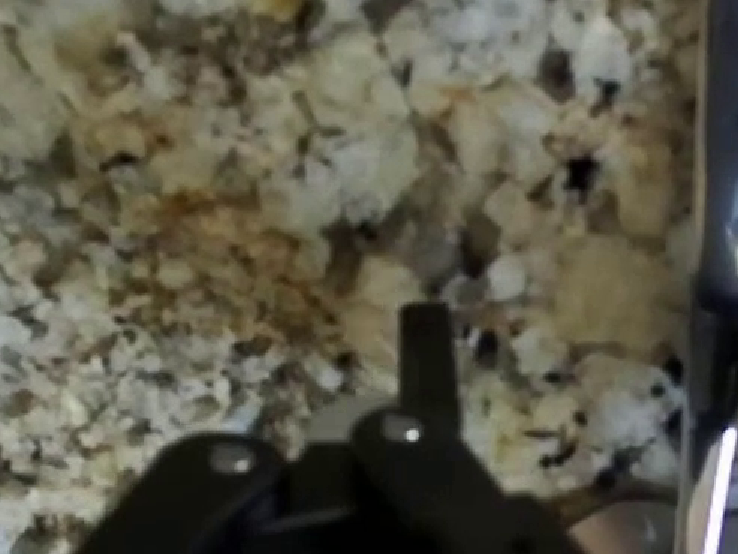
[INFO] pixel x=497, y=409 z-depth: 17.6 centimetres
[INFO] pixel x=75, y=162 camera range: 17.4 centimetres
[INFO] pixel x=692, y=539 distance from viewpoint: 17.4 centimetres
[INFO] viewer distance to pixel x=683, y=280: 16.5 centimetres
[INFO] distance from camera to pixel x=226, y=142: 17.0 centimetres
